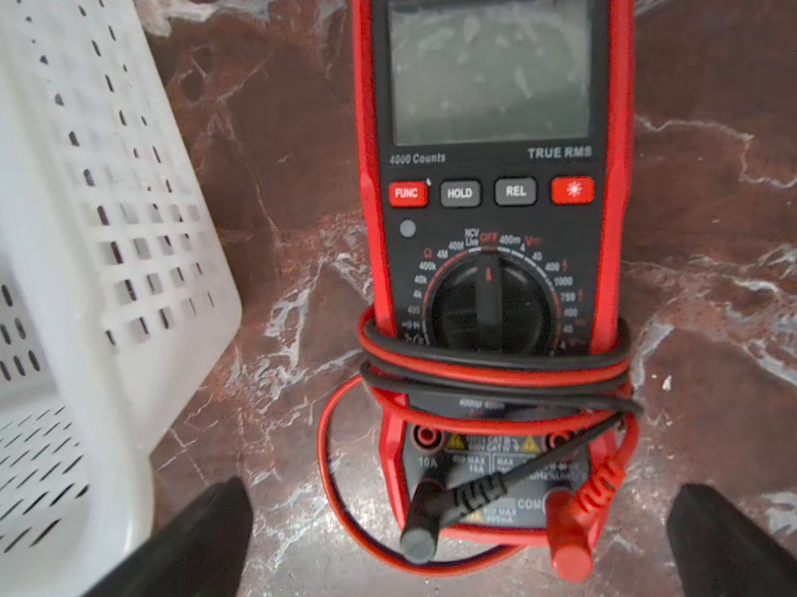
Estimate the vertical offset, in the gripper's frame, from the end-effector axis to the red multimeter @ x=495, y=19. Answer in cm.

up by 8.5 cm

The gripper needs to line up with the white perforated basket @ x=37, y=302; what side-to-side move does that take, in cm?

left by 8.7 cm

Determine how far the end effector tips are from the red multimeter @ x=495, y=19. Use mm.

114 mm

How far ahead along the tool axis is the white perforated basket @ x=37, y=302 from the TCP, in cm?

1.5 cm

